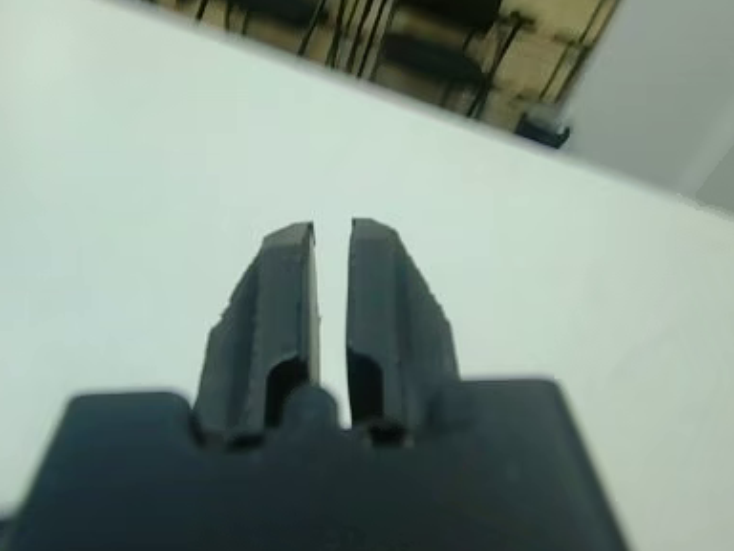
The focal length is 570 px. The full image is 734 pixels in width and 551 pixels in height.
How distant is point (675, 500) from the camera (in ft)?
0.893

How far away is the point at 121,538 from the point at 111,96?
1.288 ft

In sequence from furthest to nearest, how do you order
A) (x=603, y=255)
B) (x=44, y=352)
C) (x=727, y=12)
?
(x=727, y=12) → (x=603, y=255) → (x=44, y=352)

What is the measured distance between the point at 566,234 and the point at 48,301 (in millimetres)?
356

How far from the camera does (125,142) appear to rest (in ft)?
1.123

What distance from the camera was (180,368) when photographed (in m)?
0.231

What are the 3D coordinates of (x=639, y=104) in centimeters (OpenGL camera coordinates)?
(105.1, 66.4, -225.0)

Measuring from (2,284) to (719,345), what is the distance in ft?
1.383

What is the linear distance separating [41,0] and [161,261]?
339 millimetres

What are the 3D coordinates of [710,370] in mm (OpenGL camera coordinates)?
(211, -58, -366)

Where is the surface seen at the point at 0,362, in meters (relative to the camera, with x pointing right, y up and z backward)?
(-0.138, -0.033, -0.206)

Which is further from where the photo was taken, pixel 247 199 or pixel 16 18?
pixel 16 18

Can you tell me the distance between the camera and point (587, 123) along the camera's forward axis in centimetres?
234.4

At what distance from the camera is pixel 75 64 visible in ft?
1.299

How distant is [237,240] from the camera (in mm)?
307

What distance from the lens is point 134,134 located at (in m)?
0.352

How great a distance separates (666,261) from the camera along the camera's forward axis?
46.2 centimetres

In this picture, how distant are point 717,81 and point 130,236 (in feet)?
7.898

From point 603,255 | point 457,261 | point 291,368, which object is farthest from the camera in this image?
point 603,255

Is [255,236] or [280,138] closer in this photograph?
[255,236]

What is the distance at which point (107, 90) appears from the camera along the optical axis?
38.3 cm

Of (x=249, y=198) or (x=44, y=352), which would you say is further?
(x=249, y=198)

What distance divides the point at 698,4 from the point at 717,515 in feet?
7.543
